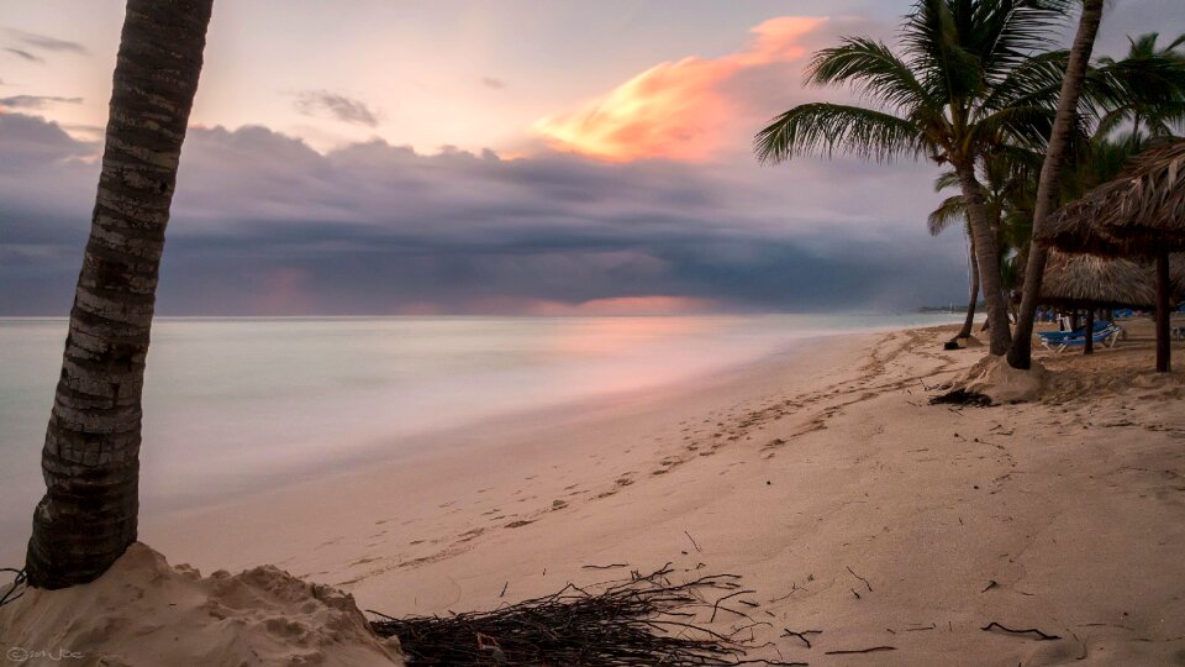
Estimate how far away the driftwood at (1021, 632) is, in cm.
283.7
